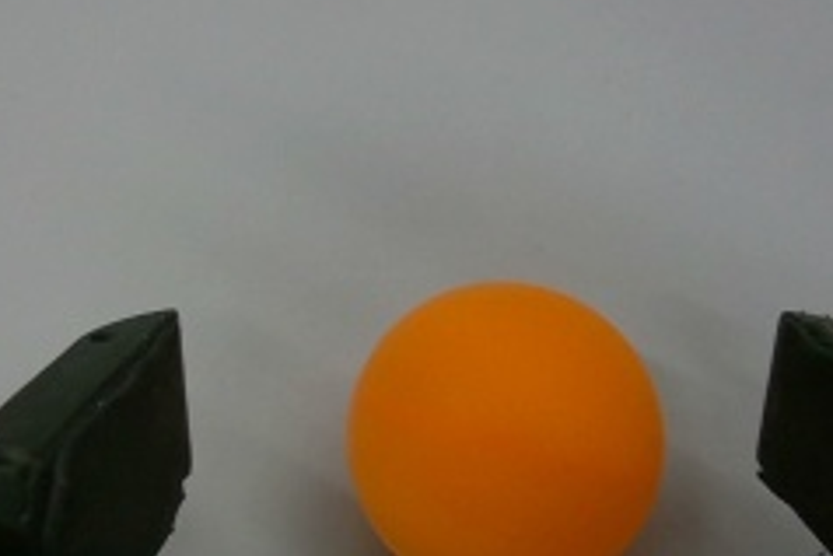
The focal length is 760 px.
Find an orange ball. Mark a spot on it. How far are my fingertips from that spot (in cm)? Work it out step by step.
Where the fingertips would meet: at (472, 351), depth ≈ 11.2 cm
Orange ball: at (509, 421), depth ≈ 8.5 cm
Forward = object depth - fingertip depth = 8.5 - 11.2 = -2.7 cm
Right of the fingertips ≈ 0.2 cm
Down from the fingertips ≈ 0.6 cm
Straight-line distance = sqrt(forward^2 + right^2 + down^2) = sqrt((-2.7)^2 + 0.2^2 + 0.6^2) = 2.8 cm
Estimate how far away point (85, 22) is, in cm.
16.6
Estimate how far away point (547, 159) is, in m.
0.142
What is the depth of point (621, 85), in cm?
14.9
